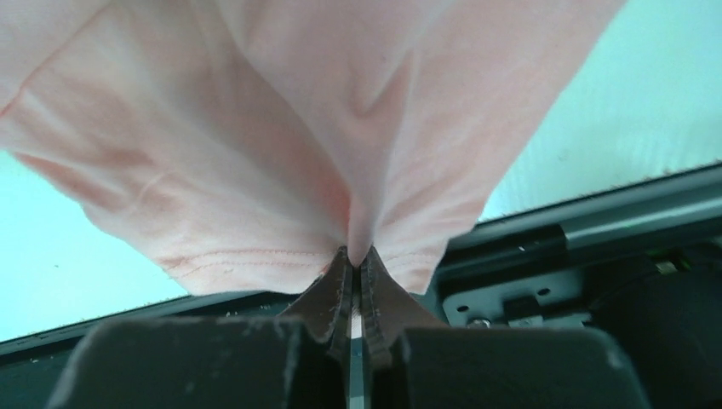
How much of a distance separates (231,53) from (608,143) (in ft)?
0.426

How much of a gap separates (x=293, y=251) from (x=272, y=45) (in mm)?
82

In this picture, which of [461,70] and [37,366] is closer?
[461,70]

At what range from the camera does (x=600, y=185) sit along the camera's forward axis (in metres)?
0.143

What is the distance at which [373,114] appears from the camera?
12.0 cm

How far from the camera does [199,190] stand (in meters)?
0.138

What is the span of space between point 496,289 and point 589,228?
0.050 m

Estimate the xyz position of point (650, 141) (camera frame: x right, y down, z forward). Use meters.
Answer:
(0.103, -0.023, 0.129)

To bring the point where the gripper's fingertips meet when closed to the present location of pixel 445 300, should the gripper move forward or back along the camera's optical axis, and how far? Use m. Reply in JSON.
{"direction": "forward", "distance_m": 0.037}

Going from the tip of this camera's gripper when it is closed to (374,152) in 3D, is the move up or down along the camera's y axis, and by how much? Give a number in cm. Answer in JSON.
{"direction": "up", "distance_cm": 3.7}

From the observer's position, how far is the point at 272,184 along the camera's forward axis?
5.26 inches

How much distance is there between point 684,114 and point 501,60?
0.068 m

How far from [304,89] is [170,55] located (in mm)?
39

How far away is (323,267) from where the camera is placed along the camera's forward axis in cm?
16.2

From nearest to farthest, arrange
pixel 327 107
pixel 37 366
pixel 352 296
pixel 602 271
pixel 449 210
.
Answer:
pixel 352 296 < pixel 327 107 < pixel 449 210 < pixel 602 271 < pixel 37 366

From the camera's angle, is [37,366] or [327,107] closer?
[327,107]

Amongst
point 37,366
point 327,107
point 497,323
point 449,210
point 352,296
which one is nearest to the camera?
point 352,296

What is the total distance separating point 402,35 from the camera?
105 mm

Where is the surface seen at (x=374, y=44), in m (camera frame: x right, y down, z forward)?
(0.004, -0.048, 0.107)

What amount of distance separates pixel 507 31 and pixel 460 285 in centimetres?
11.8

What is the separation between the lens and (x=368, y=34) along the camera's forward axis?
106mm

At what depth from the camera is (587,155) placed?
133 mm

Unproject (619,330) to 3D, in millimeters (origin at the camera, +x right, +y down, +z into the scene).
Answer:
(130, 61, 183)

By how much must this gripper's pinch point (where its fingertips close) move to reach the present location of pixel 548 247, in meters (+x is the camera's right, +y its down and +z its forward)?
(0.088, 0.001, 0.021)

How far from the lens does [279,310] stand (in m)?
0.199

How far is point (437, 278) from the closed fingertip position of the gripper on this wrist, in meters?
0.054
